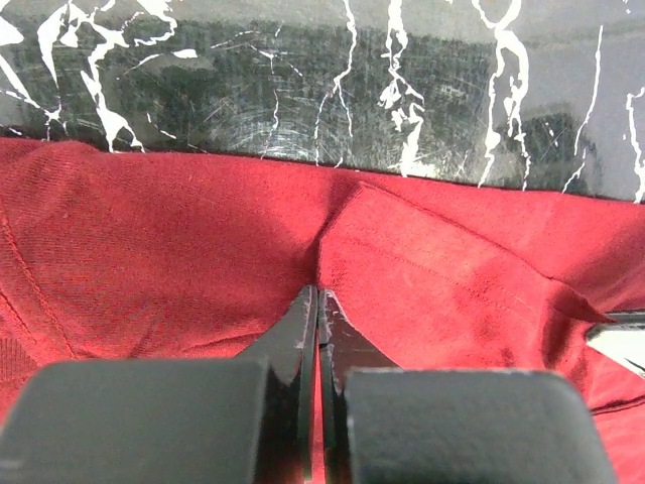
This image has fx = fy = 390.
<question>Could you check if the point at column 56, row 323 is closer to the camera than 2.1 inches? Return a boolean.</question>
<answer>False</answer>
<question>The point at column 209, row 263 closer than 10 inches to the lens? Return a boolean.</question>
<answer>True</answer>
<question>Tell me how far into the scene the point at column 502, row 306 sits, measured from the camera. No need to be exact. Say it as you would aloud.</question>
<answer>Seven inches</answer>
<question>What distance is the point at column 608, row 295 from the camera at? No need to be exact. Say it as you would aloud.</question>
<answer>Nine inches</answer>
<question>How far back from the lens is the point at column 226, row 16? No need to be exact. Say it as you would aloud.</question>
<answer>Five inches</answer>
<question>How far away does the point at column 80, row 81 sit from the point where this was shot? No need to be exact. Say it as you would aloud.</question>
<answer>Four inches</answer>
